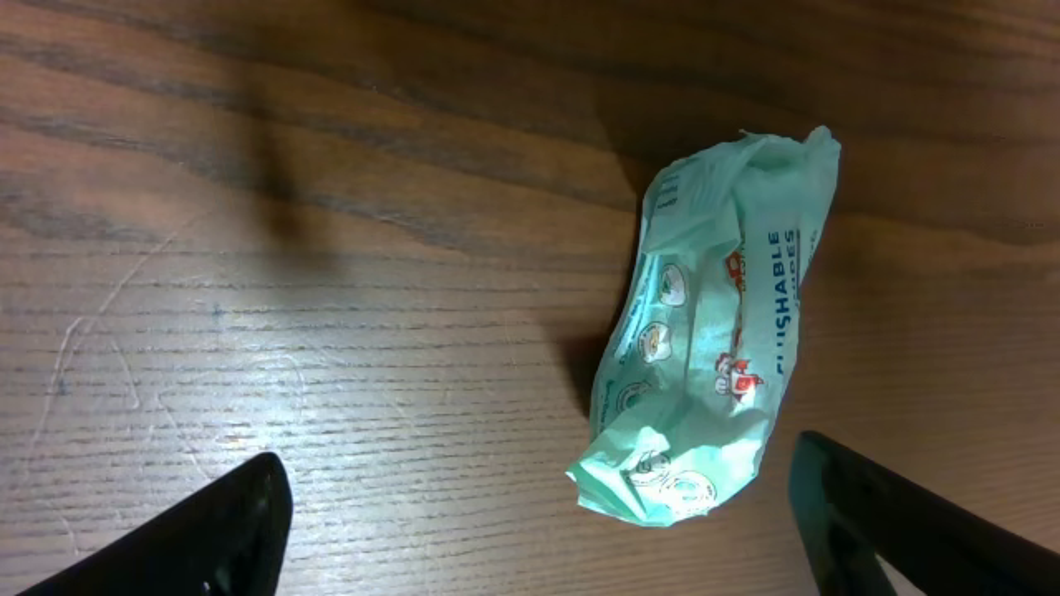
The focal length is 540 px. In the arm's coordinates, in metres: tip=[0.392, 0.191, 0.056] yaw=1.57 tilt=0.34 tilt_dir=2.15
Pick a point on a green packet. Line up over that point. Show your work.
Green packet: pixel (698, 365)
Where the gripper would land: (461, 364)
Error right in the picture ≈ 0.059 m
Error up in the picture ≈ 0.004 m
Picture right, in the arm's axes = (cos(yaw), sin(yaw)) = (cos(1.57), sin(1.57)) = (0.001, 1.000)
Picture up, in the arm's axes = (-sin(yaw), cos(yaw)) = (-1.000, 0.001)
Move = error right * picture right + error up * picture up = 0.059 * (0.001, 1.000) + 0.004 * (-1.000, 0.001) = (-0.004, 0.059) m
Goal = tip + move = (0.392, 0.191) + (-0.004, 0.059) = (0.388, 0.250) m
Distance to move = sqrt((-0.004)^2 + 0.059^2) = 0.059 m
Lined up before moving (within 0.02 m)? 0.059 >= 0.02, so no
